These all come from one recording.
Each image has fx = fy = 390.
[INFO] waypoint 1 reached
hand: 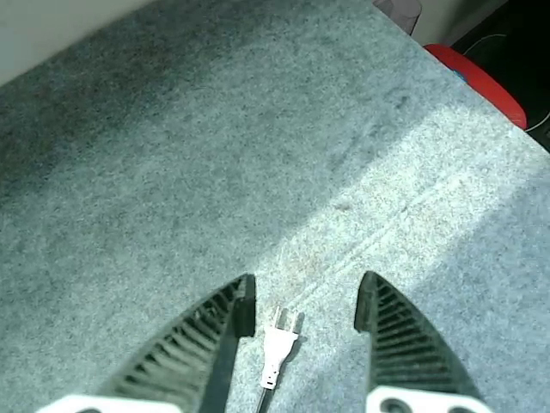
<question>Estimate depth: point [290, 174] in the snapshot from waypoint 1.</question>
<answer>0.312 metres</answer>
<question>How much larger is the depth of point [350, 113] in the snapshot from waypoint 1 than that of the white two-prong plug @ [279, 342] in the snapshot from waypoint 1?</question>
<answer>0.067 metres</answer>
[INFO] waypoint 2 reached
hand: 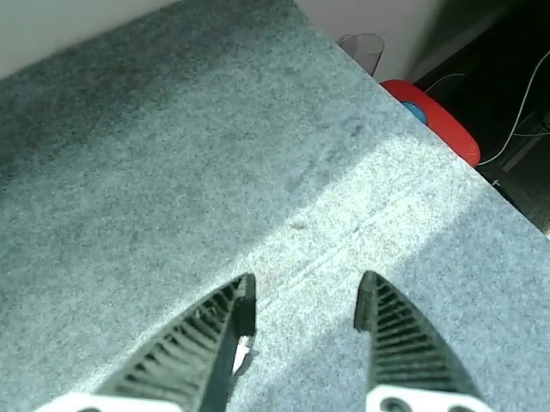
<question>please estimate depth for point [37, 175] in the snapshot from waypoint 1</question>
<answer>0.306 metres</answer>
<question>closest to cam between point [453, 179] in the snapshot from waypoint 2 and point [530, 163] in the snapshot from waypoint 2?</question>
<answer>Point [453, 179] in the snapshot from waypoint 2</answer>
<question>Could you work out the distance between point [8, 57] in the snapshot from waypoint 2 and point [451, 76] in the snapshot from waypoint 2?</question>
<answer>1.185 metres</answer>
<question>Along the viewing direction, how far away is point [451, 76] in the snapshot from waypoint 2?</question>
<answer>1.205 metres</answer>
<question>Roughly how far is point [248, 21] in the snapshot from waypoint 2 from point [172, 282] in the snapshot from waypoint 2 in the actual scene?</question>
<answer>0.271 metres</answer>
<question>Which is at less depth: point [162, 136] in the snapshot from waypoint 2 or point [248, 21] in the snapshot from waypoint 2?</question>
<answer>Point [162, 136] in the snapshot from waypoint 2</answer>
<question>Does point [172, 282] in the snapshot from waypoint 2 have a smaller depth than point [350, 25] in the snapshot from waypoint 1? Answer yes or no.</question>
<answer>Yes</answer>
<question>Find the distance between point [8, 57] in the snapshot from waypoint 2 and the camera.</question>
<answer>0.341 metres</answer>
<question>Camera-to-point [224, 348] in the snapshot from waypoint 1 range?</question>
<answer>0.100 metres</answer>
